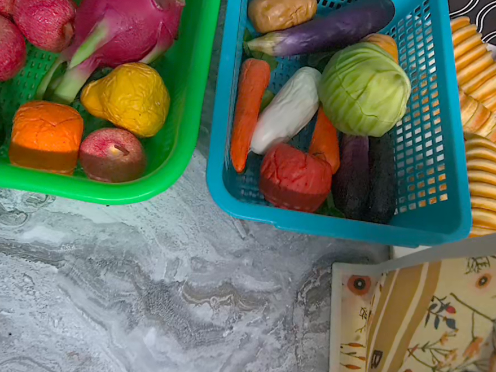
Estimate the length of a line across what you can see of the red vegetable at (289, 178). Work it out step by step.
Physical span ≈ 7.3 cm
Endpoints: (261, 166), (328, 195)
Span in pixels = √((328 − 261)² + (195 − 166)²) = 73 px
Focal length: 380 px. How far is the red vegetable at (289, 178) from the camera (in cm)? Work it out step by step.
Distance = focal length × physical span ÷ span in pixels = 380 × 7.3 ÷ 73 = 38.0 cm
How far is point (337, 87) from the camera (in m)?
0.397
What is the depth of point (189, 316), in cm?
37.2
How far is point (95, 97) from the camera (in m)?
0.369
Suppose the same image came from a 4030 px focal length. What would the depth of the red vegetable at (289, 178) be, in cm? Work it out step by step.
Distance = focal length × physical span ÷ span in pixels = 4030 × 7.3 ÷ 73 = 403.0 cm
